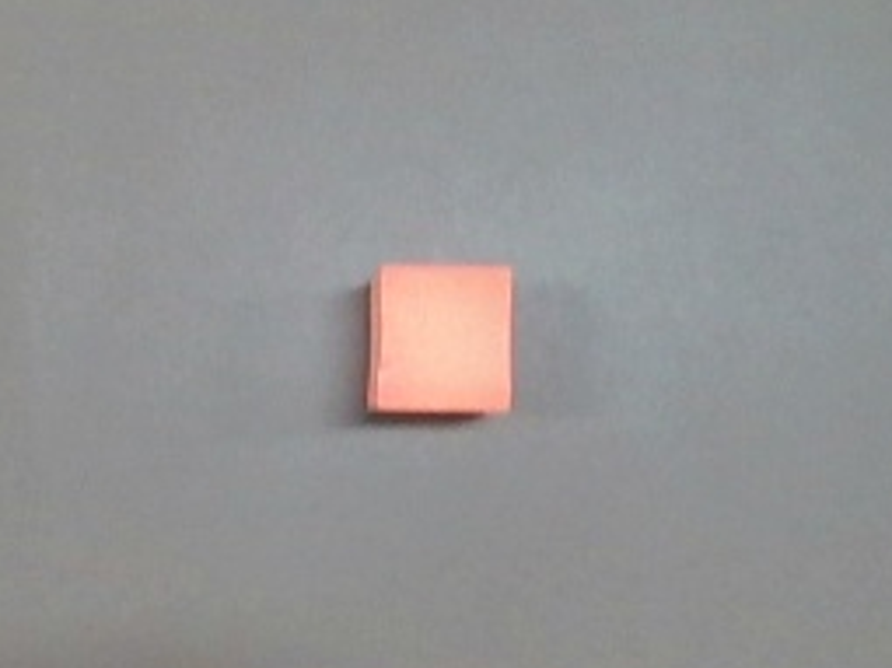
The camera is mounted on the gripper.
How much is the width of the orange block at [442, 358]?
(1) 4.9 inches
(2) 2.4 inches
2
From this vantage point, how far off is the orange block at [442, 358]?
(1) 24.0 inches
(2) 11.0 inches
1
